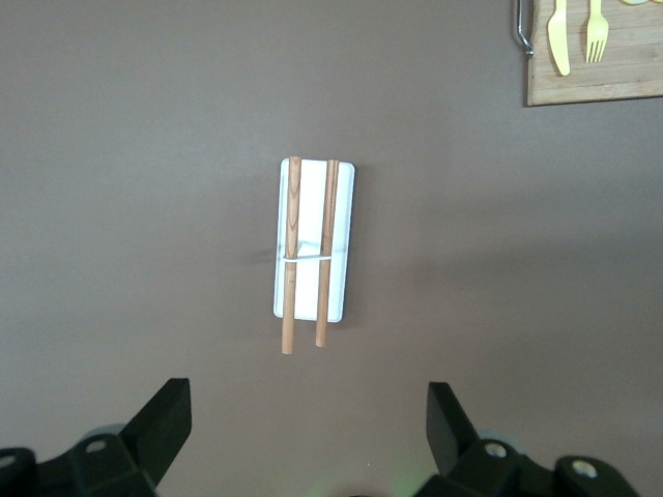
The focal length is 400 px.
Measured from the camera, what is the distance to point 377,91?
56.2 cm

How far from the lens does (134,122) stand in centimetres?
58.3

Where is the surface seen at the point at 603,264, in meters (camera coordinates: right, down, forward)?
(0.401, 0.017, 0.594)

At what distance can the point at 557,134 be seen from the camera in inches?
22.16

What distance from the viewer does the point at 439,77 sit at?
55.6 centimetres

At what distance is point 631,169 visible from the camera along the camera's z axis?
22.33 inches

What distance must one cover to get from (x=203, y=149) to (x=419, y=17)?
13.92 inches

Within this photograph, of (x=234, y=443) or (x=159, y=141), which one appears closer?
(x=159, y=141)

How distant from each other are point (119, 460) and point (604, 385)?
728mm

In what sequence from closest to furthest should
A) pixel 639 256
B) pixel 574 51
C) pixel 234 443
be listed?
pixel 574 51, pixel 639 256, pixel 234 443

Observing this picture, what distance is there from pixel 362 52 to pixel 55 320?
63.2 centimetres

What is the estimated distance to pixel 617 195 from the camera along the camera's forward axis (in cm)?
57.5

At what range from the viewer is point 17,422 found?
0.68 m

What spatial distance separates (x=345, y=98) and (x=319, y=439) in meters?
0.54

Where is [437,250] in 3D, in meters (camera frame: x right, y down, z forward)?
(0.154, -0.004, 0.600)

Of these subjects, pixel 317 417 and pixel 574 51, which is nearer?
pixel 574 51

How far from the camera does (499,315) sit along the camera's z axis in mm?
615

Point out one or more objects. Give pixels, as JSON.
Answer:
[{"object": "tray", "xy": [314, 240]}]
